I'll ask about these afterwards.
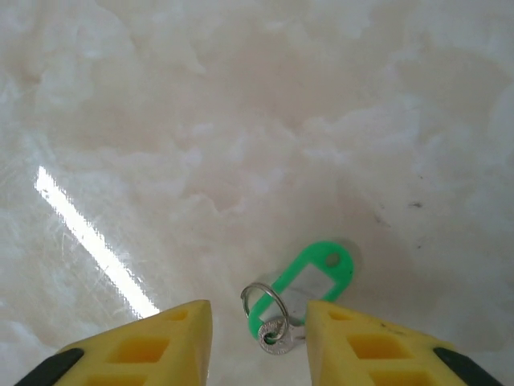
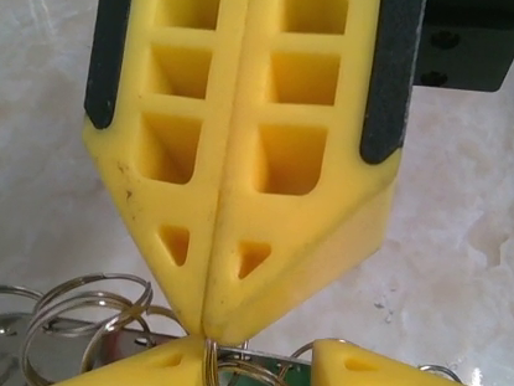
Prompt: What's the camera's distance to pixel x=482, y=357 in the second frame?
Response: ~29.3 centimetres

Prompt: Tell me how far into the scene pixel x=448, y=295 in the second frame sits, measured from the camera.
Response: ~31.8 centimetres

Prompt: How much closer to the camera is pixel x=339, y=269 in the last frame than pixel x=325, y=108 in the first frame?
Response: 3.8 centimetres

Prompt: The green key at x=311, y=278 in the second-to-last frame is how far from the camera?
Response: ~11.7 centimetres

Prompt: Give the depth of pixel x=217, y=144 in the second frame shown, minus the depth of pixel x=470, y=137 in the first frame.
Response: -3.8 centimetres

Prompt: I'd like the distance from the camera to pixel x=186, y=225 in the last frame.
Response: ~7.5 centimetres

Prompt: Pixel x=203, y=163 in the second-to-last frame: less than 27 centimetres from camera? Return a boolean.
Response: true

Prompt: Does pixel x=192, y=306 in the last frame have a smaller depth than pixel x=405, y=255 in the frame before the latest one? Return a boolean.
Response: true

